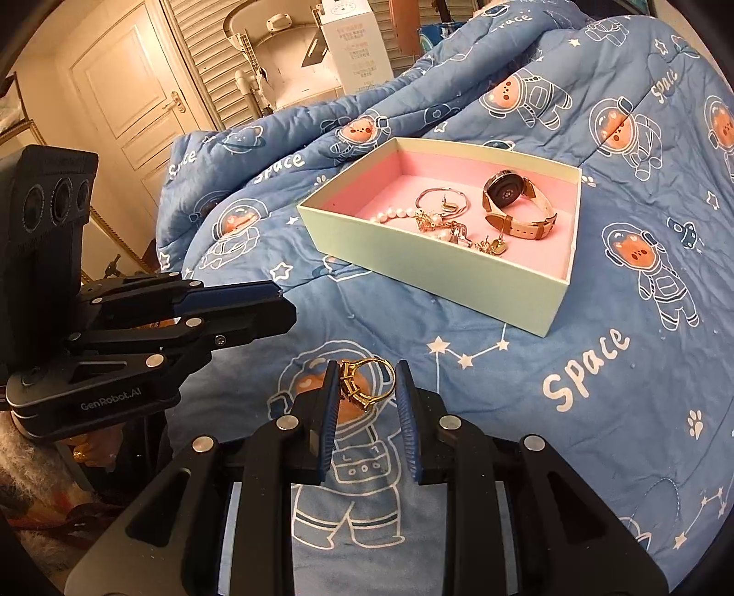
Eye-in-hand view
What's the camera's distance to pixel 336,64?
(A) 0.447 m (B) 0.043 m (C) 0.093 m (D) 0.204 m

(A) 0.447 m

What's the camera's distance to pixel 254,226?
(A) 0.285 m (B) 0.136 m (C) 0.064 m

(A) 0.285 m

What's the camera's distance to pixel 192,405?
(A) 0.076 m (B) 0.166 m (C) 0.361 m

(B) 0.166 m

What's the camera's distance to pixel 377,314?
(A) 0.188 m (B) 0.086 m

(A) 0.188 m

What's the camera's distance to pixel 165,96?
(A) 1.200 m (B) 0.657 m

(A) 1.200 m

